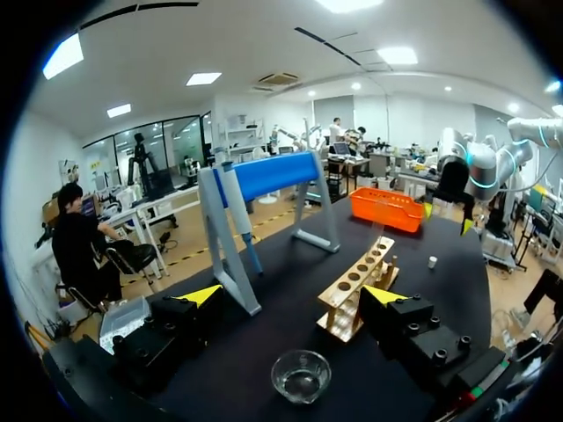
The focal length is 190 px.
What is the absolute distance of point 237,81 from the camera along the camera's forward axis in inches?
125.17

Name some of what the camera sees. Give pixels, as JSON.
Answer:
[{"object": "beaker", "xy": [301, 375]}]

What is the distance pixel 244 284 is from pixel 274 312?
3.36 inches

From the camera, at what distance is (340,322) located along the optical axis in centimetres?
28.6

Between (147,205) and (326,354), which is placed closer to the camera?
(326,354)

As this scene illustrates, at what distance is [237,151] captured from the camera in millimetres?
4514

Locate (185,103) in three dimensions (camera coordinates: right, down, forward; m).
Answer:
(-2.924, -3.258, 3.826)

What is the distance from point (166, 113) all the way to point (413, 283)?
6.277 meters

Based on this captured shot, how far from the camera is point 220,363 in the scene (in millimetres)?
225

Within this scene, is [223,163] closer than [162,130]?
Yes

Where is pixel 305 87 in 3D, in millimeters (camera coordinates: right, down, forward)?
(384, -3337, 3818)

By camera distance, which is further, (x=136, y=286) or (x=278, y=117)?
(x=278, y=117)

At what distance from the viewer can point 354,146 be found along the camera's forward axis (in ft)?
13.499

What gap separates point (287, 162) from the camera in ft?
1.267

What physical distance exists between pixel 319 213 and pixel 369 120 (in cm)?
519.6

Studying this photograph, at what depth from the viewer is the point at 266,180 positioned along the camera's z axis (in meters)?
0.352

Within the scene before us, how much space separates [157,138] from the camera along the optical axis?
13.326 ft

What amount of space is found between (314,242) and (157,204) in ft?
4.795
